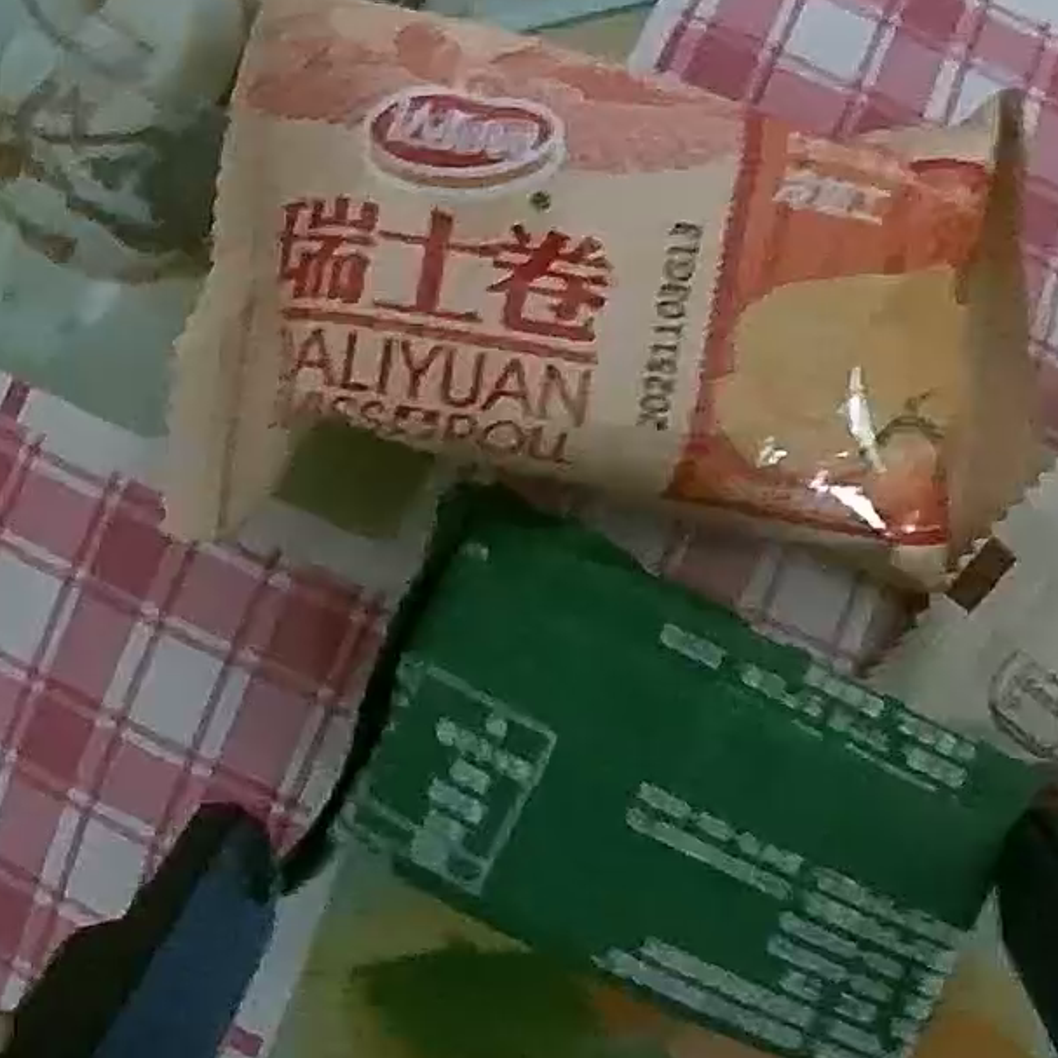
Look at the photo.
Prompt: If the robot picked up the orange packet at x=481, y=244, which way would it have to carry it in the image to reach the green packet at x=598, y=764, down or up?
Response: Down

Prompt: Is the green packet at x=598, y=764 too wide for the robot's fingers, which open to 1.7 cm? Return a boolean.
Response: True

